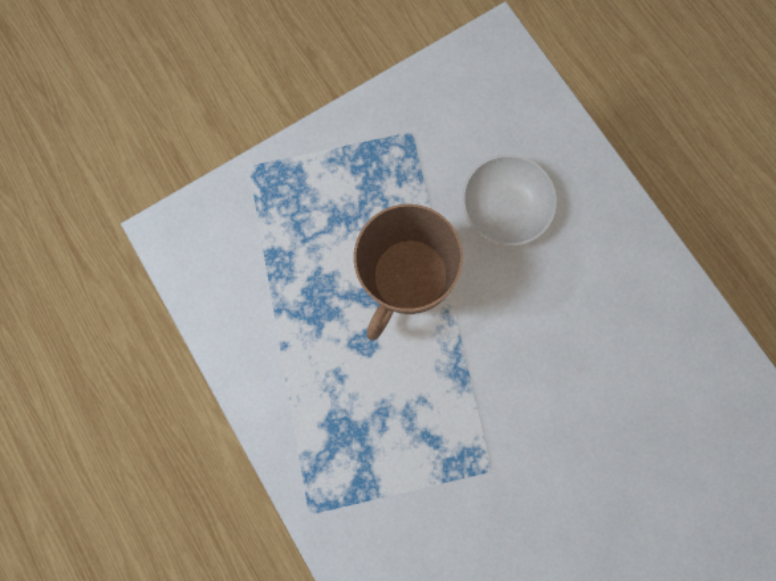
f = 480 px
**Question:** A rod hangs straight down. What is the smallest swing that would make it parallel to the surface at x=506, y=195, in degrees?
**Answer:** 90

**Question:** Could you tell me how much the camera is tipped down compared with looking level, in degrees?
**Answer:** 83

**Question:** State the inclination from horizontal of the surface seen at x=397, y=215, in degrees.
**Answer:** 89

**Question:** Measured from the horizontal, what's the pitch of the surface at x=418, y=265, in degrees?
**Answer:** 0

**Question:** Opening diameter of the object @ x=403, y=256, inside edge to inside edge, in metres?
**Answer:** 0.093

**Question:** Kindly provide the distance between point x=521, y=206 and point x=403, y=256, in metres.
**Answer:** 0.151

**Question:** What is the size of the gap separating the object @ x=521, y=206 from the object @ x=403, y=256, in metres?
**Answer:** 0.039

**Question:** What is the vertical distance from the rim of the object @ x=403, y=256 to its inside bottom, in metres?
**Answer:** 0.120

